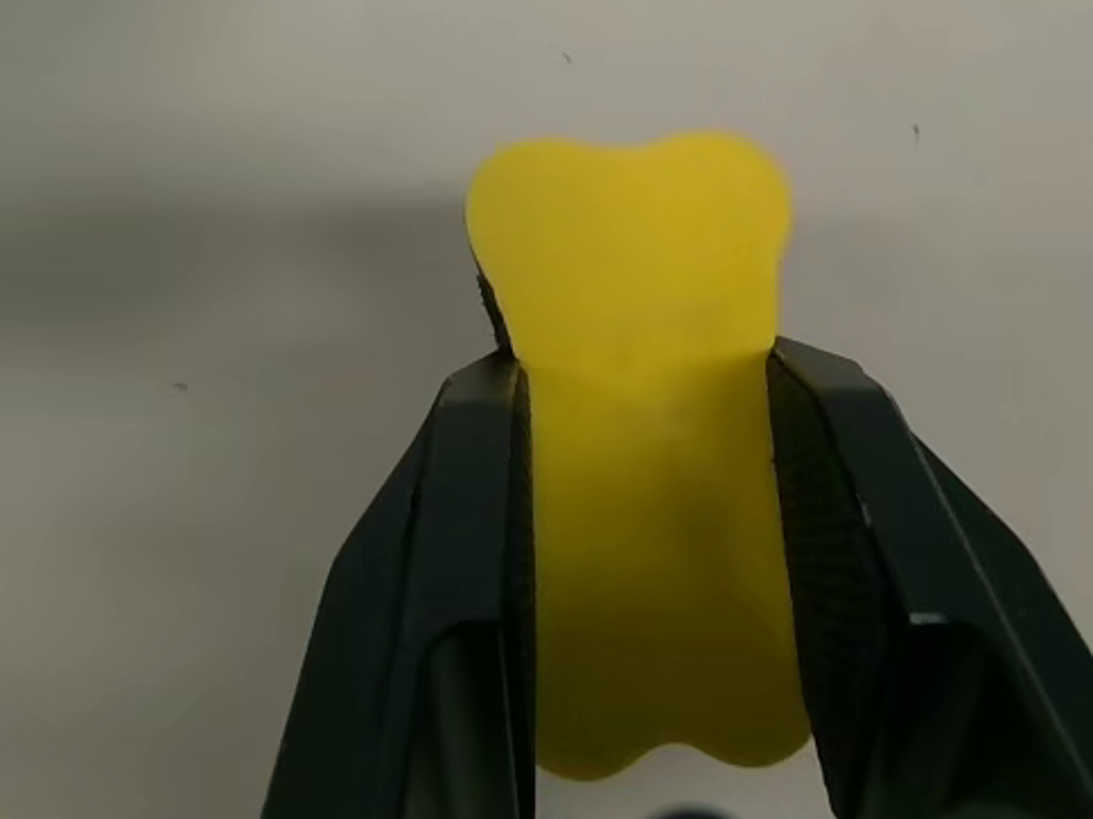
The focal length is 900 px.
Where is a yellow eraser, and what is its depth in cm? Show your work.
Pixel: (640, 434)
Endpoints: (624, 148), (651, 750)
Apparent size = √((651 - 624)² + (750 - 148)²) = 603 px
Physical size ≈ 6.5 cm
Depth = focal length · physical size / apparent size = 900 · 6.5 / 603 = 9.7 cm
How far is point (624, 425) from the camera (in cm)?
9.2
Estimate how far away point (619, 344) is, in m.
0.095
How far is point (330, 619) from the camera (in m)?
0.064
